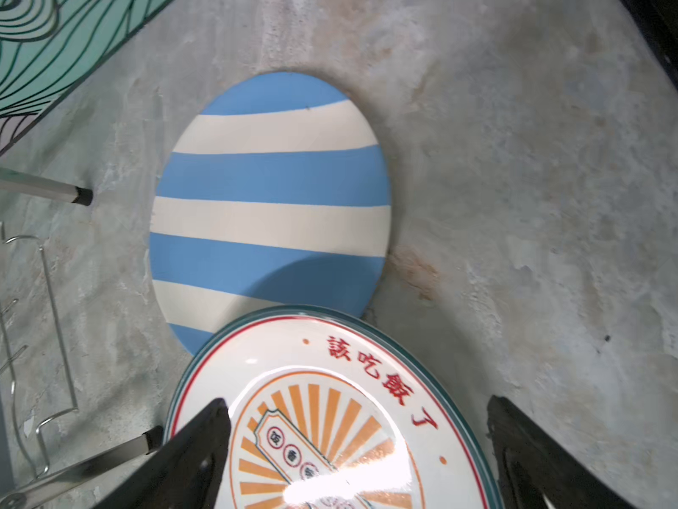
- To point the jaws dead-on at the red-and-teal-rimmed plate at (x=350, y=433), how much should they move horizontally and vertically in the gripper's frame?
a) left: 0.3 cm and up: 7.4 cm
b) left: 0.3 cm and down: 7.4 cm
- b
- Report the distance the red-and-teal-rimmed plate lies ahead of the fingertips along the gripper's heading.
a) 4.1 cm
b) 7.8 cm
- a
